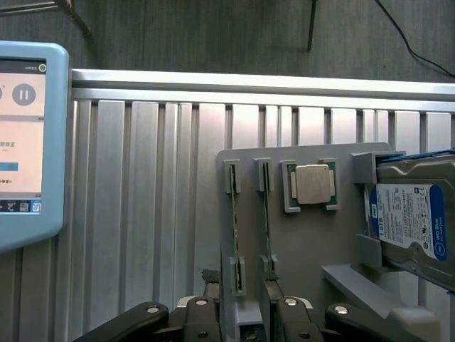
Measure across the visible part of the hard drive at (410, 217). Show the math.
Real span ≈ 10.4 cm
Edge pixels: (410, 156), (410, 271)
Span in pixels = 271 − 156 = 115 px
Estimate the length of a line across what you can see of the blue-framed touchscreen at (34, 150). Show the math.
Real span ≈ 21.2 cm
Edge pixels: (34, 43), (34, 241)
Span in pixels = 241 − 43 = 198 px
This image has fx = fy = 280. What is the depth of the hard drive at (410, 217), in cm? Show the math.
Depth = focal length × real span / span in pixels = 280 × 10.4 / 115 = 25.3 cm
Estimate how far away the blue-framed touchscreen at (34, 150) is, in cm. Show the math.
Depth = focal length × real span / span in pixels = 280 × 21.2 / 198 = 30.0 cm
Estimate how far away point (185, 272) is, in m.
0.33
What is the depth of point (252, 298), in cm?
31.7
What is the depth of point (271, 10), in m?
1.23
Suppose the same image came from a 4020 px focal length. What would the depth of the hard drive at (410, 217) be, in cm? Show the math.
Depth = focal length × real span / span in pixels = 4020 × 10.4 / 115 = 363.5 cm
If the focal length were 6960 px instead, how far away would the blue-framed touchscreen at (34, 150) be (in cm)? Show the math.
Depth = focal length × real span / span in pixels = 6960 × 21.2 / 198 = 745.2 cm
